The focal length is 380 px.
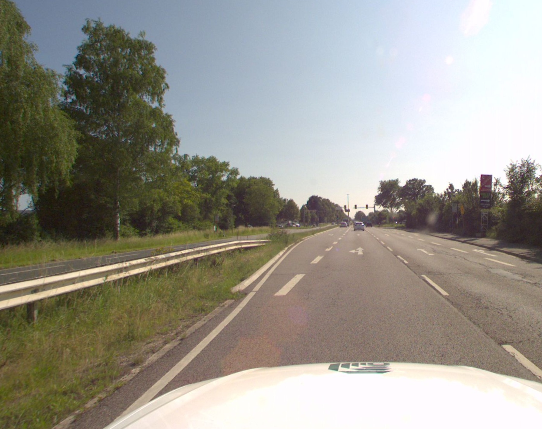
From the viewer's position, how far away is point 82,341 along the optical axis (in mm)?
5575

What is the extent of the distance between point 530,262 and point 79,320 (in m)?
14.2

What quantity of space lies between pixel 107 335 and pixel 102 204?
1598 inches

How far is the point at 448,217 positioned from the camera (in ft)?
144

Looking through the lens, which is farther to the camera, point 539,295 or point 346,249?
point 346,249

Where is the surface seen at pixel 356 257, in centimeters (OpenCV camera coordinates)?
(375, 184, 1570)

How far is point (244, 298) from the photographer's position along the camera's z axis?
8546 mm

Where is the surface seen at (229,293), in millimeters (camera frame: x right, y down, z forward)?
(-808, 1702, 8587)

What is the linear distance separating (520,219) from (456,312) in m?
21.0

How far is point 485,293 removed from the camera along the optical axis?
293 inches

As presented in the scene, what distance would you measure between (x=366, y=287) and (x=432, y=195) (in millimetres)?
55156

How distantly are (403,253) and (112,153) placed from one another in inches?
936

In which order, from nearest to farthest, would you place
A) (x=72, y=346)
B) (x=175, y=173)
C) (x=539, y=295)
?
(x=72, y=346), (x=539, y=295), (x=175, y=173)

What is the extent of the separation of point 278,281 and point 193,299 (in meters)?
2.77

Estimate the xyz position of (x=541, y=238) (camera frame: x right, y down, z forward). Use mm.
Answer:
(15015, 1307, 18110)

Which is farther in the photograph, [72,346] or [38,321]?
[38,321]

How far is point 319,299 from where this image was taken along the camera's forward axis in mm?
7788

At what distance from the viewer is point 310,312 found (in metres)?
6.78

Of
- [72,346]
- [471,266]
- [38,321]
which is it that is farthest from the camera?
[471,266]

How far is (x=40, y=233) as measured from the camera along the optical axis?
40388 millimetres

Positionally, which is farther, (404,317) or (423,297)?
(423,297)

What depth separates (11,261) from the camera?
23.6 m

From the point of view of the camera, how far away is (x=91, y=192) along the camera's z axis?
41644 mm
